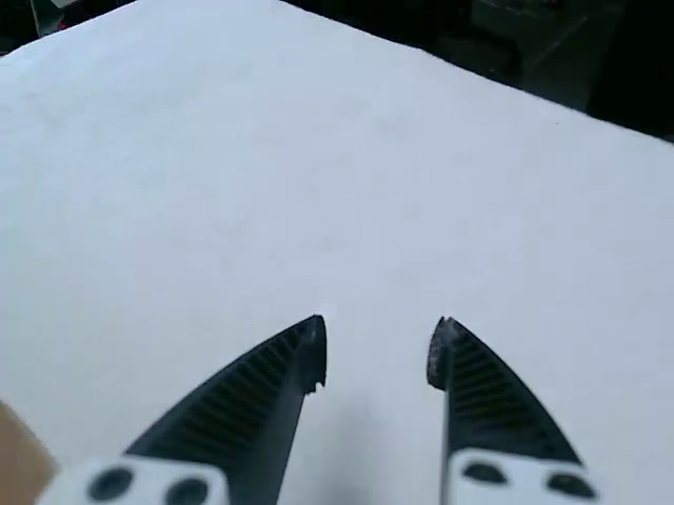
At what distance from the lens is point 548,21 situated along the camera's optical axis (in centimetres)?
152.9

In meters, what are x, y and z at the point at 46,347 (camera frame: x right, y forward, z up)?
(-0.112, 0.190, -0.040)

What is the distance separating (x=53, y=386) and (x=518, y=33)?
164.8cm

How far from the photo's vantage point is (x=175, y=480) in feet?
0.242

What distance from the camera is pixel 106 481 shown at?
7.4 centimetres

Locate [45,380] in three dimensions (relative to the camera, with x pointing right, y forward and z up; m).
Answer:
(-0.109, 0.183, -0.051)

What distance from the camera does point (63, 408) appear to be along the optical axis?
6.95 inches

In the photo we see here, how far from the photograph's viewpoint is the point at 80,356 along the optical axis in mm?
188

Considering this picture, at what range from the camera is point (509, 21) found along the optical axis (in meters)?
1.531

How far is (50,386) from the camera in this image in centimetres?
18.1

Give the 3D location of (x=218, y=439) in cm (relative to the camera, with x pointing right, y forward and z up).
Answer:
(-2.1, 8.8, -3.5)

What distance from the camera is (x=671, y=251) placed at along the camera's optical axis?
8.21 inches

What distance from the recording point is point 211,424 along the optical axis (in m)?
0.091
